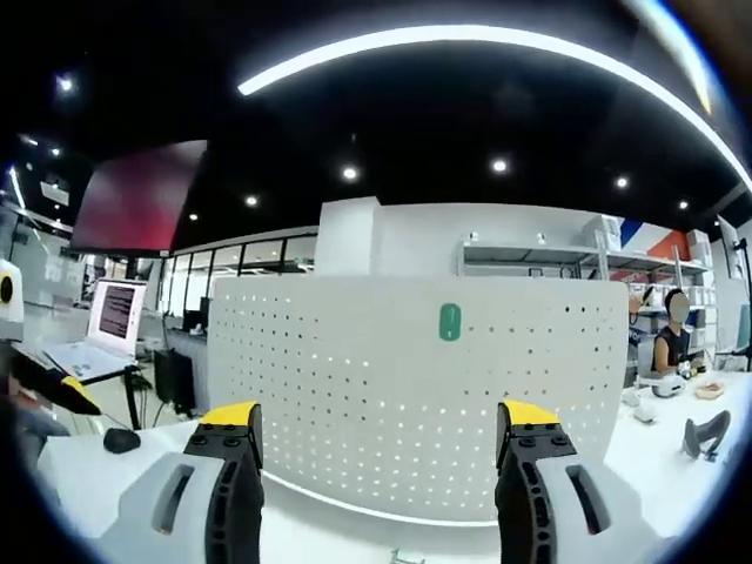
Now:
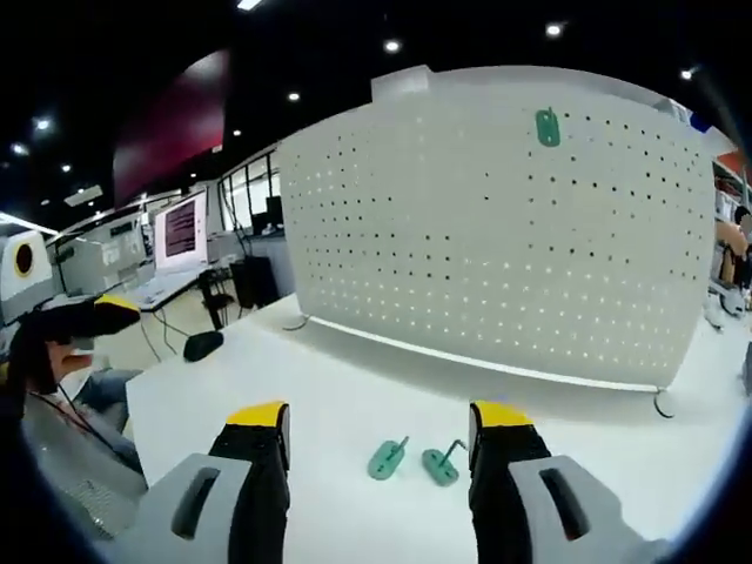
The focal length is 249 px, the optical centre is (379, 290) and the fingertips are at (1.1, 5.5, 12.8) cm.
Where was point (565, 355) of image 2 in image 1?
[480, 497]
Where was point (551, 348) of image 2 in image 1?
[465, 492]
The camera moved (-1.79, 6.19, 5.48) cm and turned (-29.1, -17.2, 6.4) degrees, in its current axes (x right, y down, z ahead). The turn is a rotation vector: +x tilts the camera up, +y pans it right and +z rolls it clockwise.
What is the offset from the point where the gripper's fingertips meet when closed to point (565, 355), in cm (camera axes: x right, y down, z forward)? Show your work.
Match in image 1: (480, 497)
Lens distortion: too large to triangulate
Estimated depth ≈ 24.7 cm
Right of the camera ≈ 24.0 cm
Down from the camera ≈ 8.4 cm
Offset = (right, down, depth) - fingertips = (24.0, 8.4, 24.7) - (1.1, 5.5, 12.8) = (22.9, 2.9, 11.9) cm
Between the fingers? no
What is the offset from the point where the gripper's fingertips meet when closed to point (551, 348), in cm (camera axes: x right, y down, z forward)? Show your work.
Match in image 1: (465, 492)
Lens distortion: too large to triangulate
Estimated depth ≈ 25.8 cm
Right of the camera ≈ 22.1 cm
Down from the camera ≈ 7.4 cm
Offset = (right, down, depth) - fingertips = (22.1, 7.4, 25.8) - (1.1, 5.5, 12.8) = (21.0, 1.9, 13.0) cm
Between the fingers? no
